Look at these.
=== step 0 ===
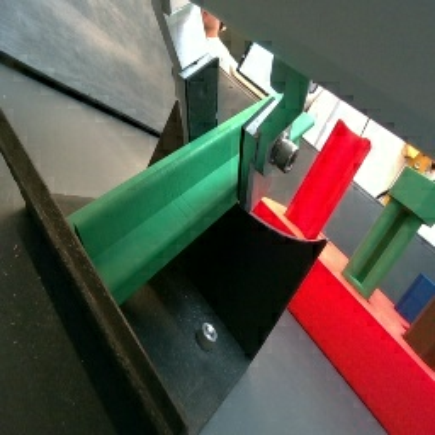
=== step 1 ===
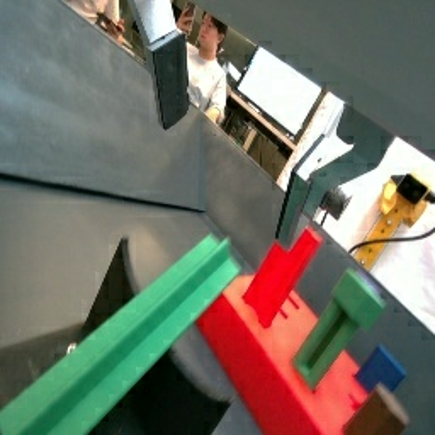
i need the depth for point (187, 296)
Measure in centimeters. 18.2
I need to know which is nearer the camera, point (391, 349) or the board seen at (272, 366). board seen at (272, 366)
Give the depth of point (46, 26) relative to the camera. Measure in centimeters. 35.0
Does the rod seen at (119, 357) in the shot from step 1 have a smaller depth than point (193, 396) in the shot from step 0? nope
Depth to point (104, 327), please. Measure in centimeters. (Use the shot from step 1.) 16.1
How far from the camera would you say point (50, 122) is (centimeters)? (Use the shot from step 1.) 33.5
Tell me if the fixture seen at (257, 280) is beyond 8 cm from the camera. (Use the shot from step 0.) yep
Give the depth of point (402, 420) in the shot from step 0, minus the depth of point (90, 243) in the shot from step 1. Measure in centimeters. -9.5
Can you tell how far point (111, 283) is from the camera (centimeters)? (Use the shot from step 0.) 10.2
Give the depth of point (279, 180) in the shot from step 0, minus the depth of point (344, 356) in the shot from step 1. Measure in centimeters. 16.0
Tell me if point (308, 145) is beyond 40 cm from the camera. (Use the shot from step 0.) yep
